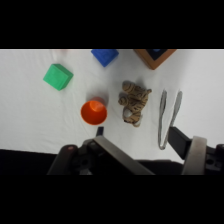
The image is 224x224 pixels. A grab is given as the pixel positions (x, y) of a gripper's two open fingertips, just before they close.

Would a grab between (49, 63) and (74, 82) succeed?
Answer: Yes

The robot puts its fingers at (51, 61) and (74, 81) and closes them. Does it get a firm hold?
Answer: Yes

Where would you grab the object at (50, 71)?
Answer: [[47, 68], [71, 85]]

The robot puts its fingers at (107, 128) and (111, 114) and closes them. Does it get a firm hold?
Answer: No

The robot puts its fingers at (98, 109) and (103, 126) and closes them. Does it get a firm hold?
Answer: Yes

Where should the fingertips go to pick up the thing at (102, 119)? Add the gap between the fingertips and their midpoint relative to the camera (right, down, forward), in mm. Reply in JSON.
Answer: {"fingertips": [[81, 102], [109, 106]], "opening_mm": 90, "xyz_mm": [-54, -29, 391]}

